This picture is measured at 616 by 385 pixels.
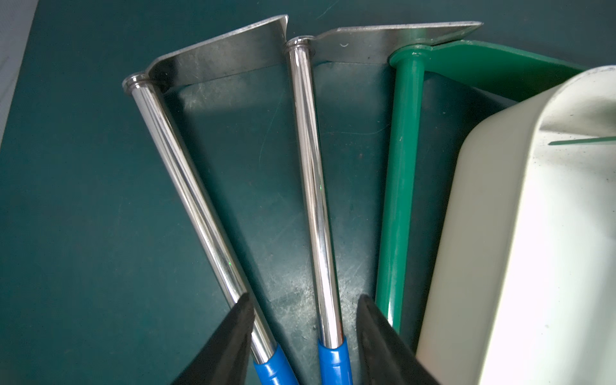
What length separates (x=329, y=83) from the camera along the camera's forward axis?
0.199m

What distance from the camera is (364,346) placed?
0.087 m

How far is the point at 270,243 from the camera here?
0.655ft

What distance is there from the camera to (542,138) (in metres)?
0.196

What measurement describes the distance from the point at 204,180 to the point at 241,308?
14.1 cm

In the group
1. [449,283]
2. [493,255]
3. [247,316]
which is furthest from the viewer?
[449,283]

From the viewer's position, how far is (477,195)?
16.0 centimetres

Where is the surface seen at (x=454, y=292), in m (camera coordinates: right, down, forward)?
(0.113, 0.075, 0.163)

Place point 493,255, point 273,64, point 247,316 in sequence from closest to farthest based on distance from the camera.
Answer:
point 247,316
point 493,255
point 273,64

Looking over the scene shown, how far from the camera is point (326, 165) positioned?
20.0 cm

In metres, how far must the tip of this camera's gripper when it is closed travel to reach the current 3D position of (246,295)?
0.026

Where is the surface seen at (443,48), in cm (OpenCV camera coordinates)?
(10.5, -9.8, 16.3)

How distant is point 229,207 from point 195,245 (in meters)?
0.045

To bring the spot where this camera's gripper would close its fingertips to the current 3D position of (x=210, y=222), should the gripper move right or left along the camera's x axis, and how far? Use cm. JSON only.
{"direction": "left", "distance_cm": 7.7}

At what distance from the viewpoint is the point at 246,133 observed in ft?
0.649

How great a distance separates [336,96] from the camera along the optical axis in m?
0.200

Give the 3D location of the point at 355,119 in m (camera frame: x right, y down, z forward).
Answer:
(0.047, -0.059, 0.200)

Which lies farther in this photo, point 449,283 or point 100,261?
point 100,261

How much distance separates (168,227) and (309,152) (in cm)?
14.3

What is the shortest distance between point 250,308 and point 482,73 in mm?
233

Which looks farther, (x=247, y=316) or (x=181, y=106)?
(x=181, y=106)

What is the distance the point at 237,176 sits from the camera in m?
0.198

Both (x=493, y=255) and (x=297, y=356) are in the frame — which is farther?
(x=297, y=356)

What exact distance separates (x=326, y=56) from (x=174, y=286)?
0.780 feet

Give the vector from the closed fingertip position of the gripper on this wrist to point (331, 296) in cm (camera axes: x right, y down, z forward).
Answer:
(2.2, 3.5, 8.5)

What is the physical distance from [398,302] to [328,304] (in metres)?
0.058

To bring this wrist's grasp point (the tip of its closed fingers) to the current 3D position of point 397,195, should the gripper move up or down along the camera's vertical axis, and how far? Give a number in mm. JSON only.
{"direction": "up", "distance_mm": 44}
